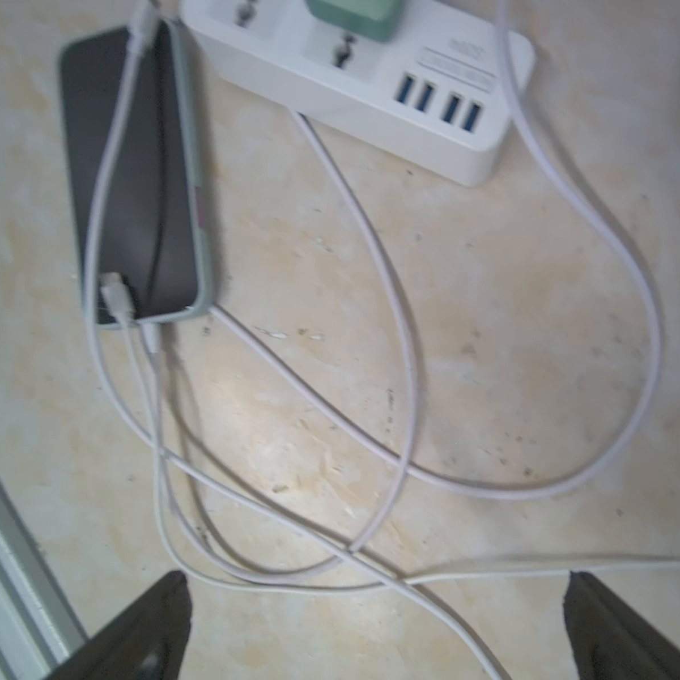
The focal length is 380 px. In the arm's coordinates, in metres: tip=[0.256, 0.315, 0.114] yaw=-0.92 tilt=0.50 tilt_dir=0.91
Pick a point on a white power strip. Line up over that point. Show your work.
White power strip: at (411, 93)
Going straight down, the gripper lands at: (409, 469)
Error right in the picture ~ 0.002 m
Error up in the picture ~ 0.158 m
Picture right, in the arm's axes = (cos(yaw), sin(yaw)) = (cos(-0.92), sin(-0.92)) = (0.606, -0.796)
Picture up, in the arm's axes = (-sin(yaw), cos(yaw)) = (0.796, 0.606)
Move = error right * picture right + error up * picture up = 0.002 * (0.606, -0.796) + 0.158 * (0.796, 0.606) = (0.127, 0.094) m
Target = tip + move = (0.256, 0.315) + (0.127, 0.094) = (0.383, 0.409) m
Distance to move = sqrt(0.127**2 + 0.094**2) = 0.158 m
Lined up to begin with (within 0.02 m)? 0.158 >= 0.02, so no
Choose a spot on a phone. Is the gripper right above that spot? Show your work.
Phone: at (154, 246)
Going straight down, the gripper lands at: (409, 469)
Error right in the picture ~ -0.136 m
Error up in the picture ~ 0.107 m
Picture right, in the arm's axes = (cos(yaw), sin(yaw)) = (cos(-0.92), sin(-0.92)) = (0.606, -0.796)
Picture up, in the arm's axes = (-sin(yaw), cos(yaw)) = (0.796, 0.606)
Move = error right * picture right + error up * picture up = -0.136 * (0.606, -0.796) + 0.107 * (0.796, 0.606) = (0.003, 0.173) m
Target = tip + move = (0.256, 0.315) + (0.003, 0.173) = (0.259, 0.488) m
Distance to move = sqrt(0.003**2 + 0.173**2) = 0.173 m
Lined up (within 0.02 m)? 0.173 >= 0.02, so no
